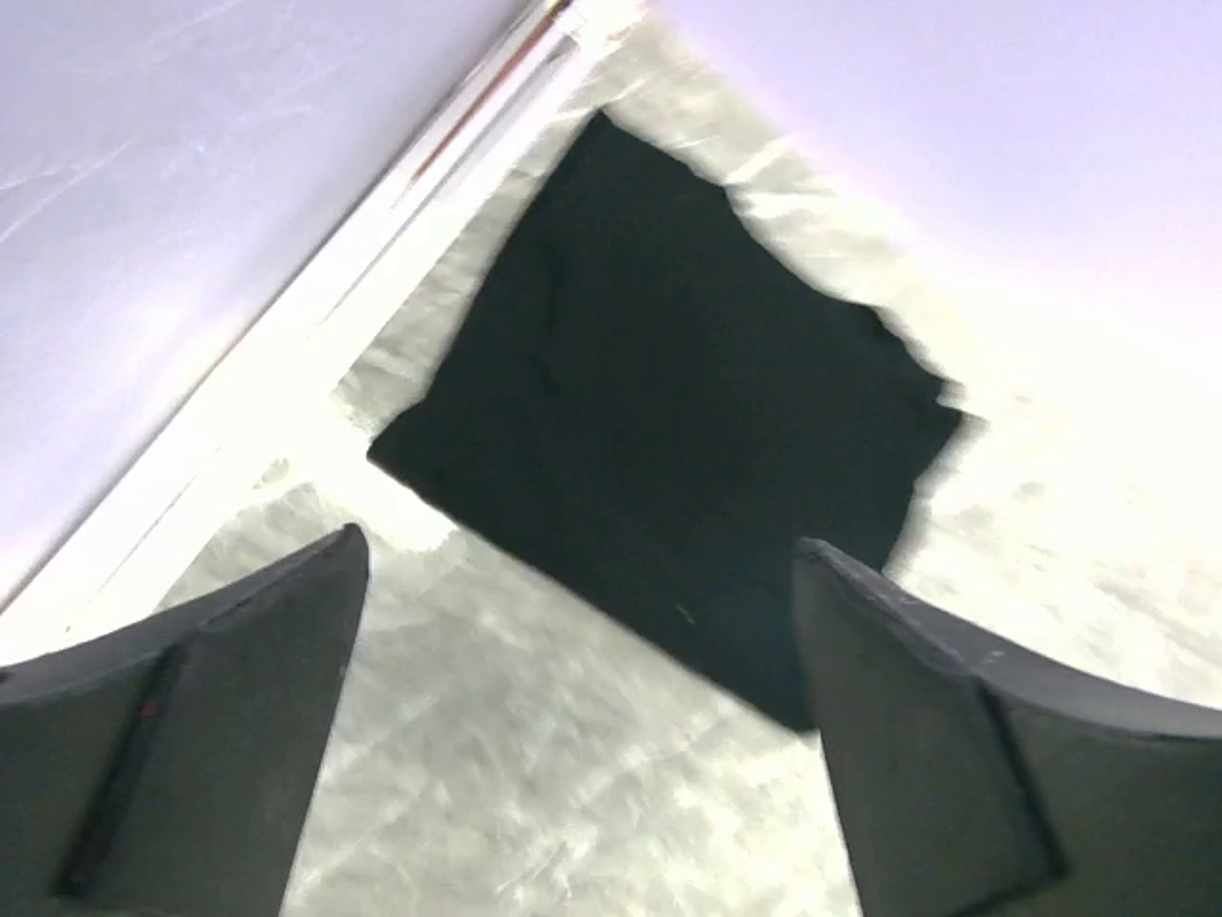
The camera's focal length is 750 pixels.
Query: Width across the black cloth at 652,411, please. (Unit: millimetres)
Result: 289 mm
